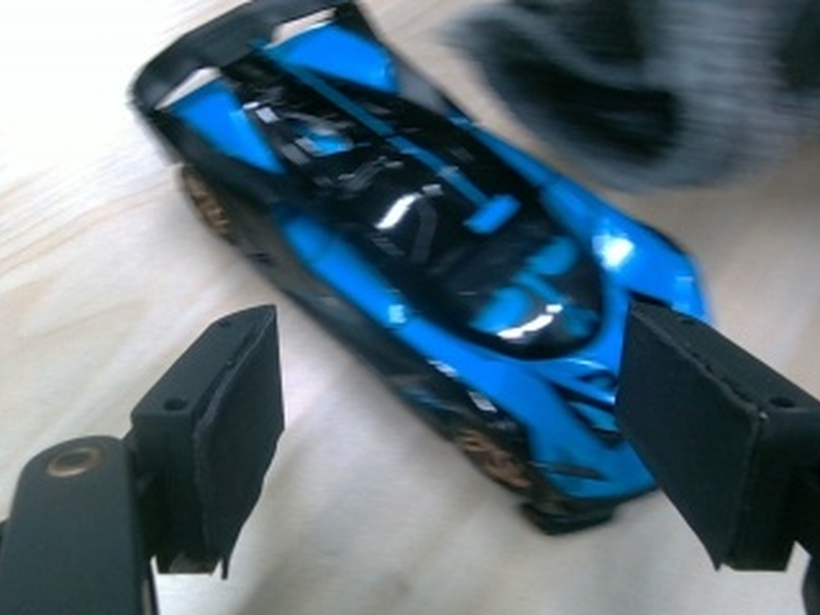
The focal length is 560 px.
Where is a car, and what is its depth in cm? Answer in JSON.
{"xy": [462, 262], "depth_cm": 11.9}
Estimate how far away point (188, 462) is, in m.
0.07
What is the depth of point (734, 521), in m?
0.07
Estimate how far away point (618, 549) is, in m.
0.12
